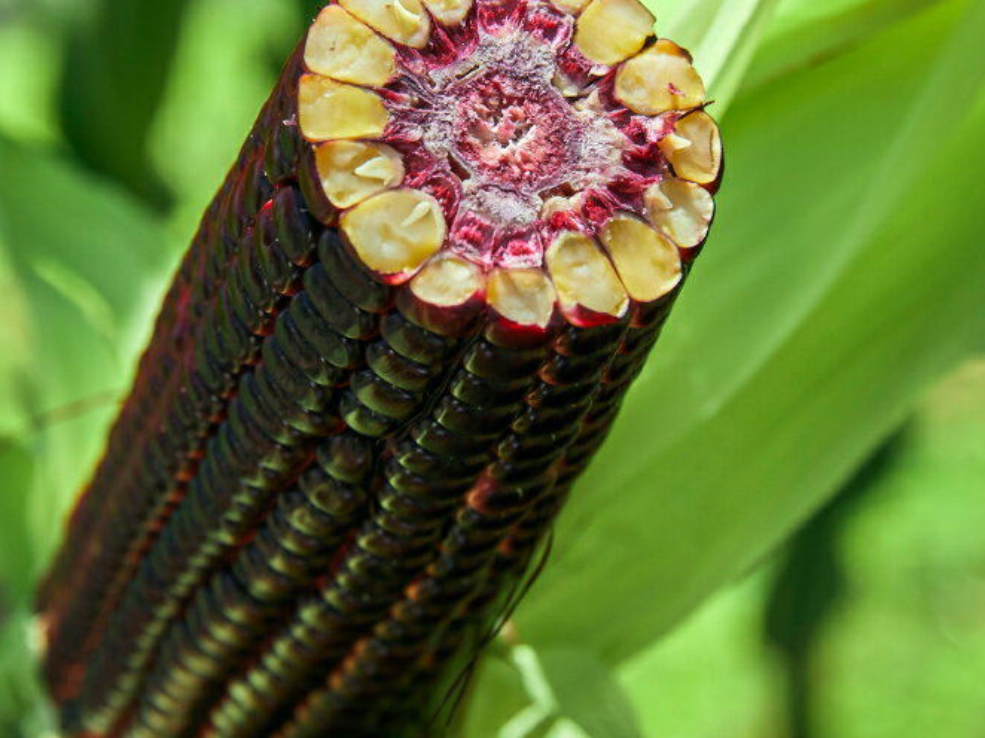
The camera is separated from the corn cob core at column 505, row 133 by 21 centimeters.
